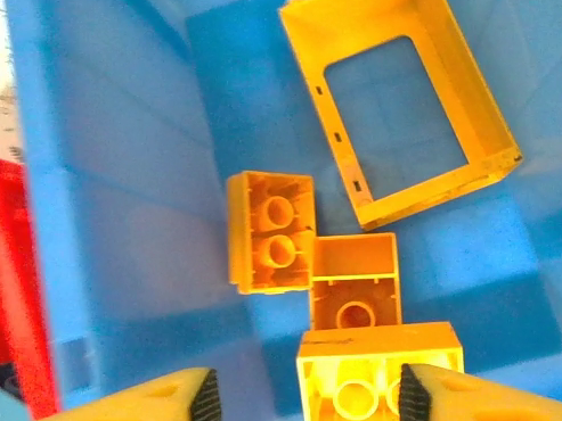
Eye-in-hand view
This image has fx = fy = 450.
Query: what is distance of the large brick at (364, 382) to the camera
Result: 130 mm
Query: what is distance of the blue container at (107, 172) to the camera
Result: 127 mm
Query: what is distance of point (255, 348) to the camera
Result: 193 mm
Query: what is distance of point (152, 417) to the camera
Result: 70 mm
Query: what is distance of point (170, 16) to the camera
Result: 217 mm
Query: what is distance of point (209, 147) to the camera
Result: 216 mm
